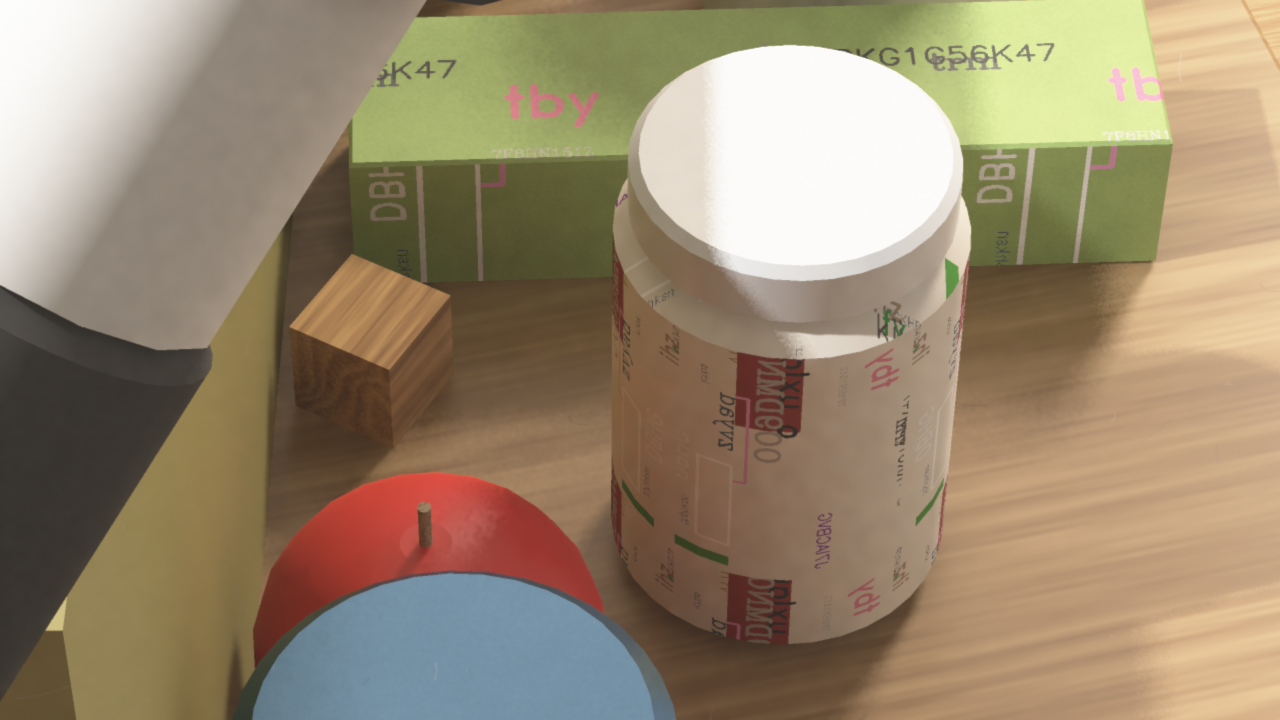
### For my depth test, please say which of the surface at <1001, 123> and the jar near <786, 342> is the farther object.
The surface at <1001, 123>

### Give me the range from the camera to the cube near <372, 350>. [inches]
33 in

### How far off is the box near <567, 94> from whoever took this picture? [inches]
34 in

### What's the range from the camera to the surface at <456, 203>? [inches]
34 in

